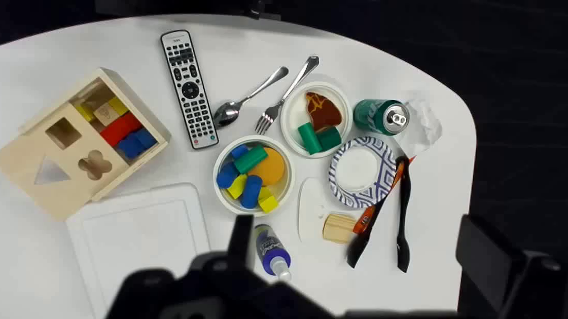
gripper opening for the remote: 5.0 cm
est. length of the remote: 20.5 cm
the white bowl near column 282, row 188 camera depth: 73.5 cm
